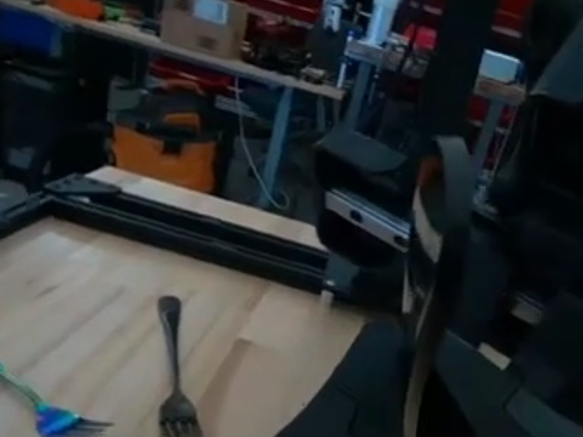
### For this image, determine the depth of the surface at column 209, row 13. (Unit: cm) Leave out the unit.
260.3

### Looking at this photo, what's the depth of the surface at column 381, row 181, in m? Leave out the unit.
0.192

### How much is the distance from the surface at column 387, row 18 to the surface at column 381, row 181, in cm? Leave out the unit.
239.2

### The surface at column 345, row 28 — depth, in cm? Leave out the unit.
256.0

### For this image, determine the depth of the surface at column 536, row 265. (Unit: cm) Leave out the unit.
16.8

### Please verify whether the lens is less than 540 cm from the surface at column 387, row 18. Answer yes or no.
yes

